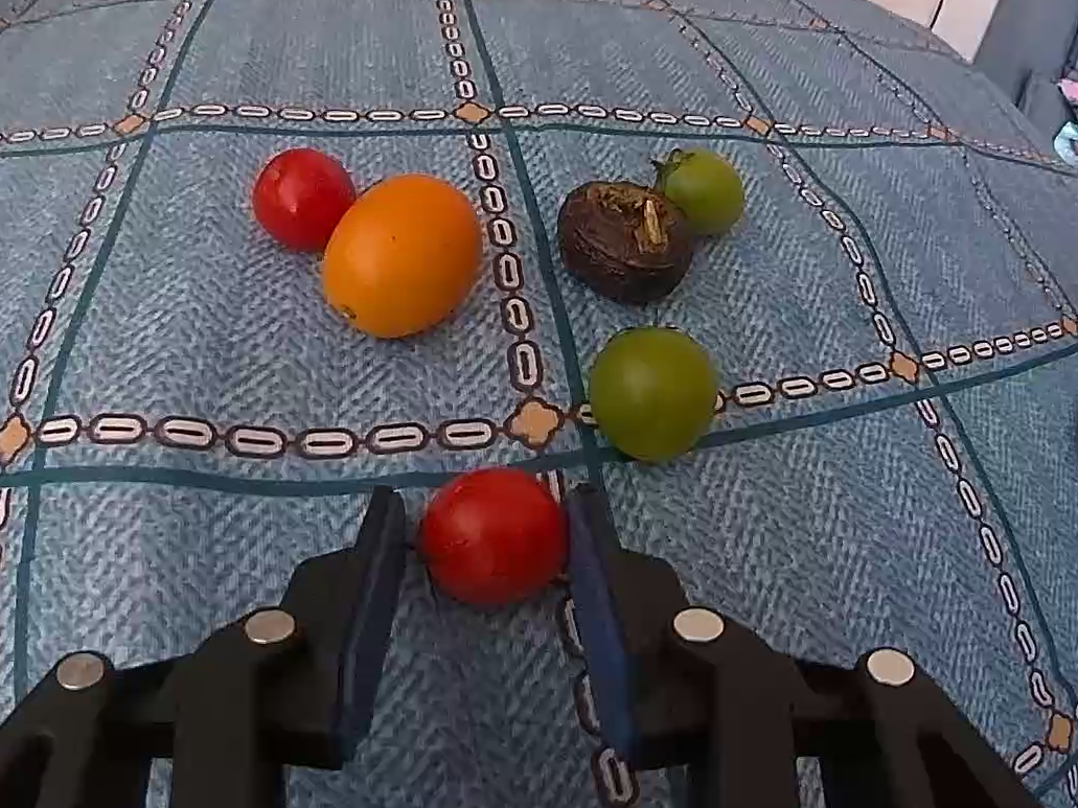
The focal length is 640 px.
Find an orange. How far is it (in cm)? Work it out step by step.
Position in the image: (399, 260)
Endpoints: (347, 318), (460, 194)
Size in pixels = sqrt((460 - 347)**2 + (318 - 194)**2) = 168 px
True size ~ 4.0 cm
Depth = focal length * true size / size in pixels = 640 * 4.0 / 168 = 15.2 cm
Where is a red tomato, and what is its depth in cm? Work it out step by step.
Position in the image: (492, 534)
Endpoints: (428, 565), (560, 507)
Size in pixels = sqrt((560 - 428)**2 + (565 - 507)**2) = 144 px
True size ~ 2.7 cm
Depth = focal length * true size / size in pixels = 640 * 2.7 / 144 = 12.0 cm
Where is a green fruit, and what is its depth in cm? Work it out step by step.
Position in the image: (649, 378)
Endpoints: (652, 327), (652, 461)
Size in pixels = 461 - 327 = 134 px
True size ~ 2.9 cm
Depth = focal length * true size / size in pixels = 640 * 2.9 / 134 = 13.9 cm
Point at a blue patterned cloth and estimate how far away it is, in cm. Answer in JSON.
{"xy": [5, 397], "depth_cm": 12.5}
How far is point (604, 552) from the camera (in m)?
0.10
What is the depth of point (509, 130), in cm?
21.9
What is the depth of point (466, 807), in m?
0.09
